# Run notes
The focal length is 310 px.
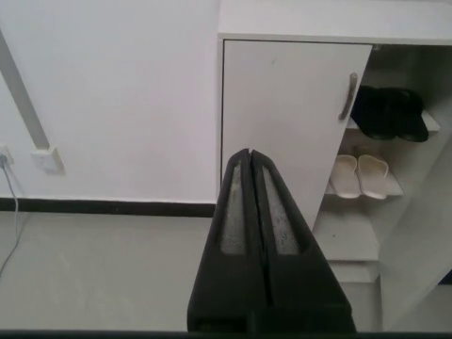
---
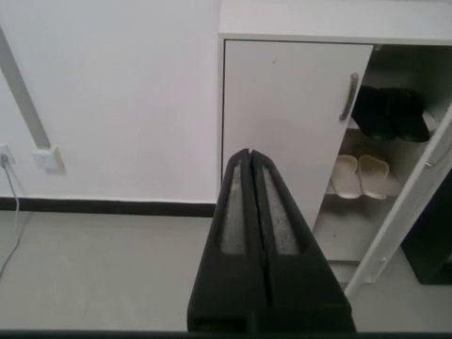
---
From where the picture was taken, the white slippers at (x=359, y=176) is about 33in away.
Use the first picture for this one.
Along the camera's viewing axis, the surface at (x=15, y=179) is 42in out.
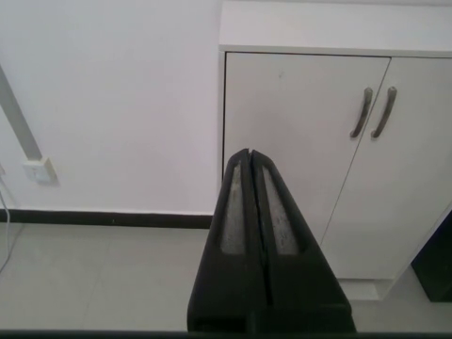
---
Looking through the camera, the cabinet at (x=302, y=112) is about 20in away.
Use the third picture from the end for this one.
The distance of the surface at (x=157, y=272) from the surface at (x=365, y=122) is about 30in.
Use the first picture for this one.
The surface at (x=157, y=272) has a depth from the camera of 40in.
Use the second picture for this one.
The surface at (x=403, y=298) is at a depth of 38in.
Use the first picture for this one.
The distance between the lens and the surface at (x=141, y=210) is 45in.
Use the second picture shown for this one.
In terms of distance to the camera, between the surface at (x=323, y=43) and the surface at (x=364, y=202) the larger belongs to the surface at (x=364, y=202).
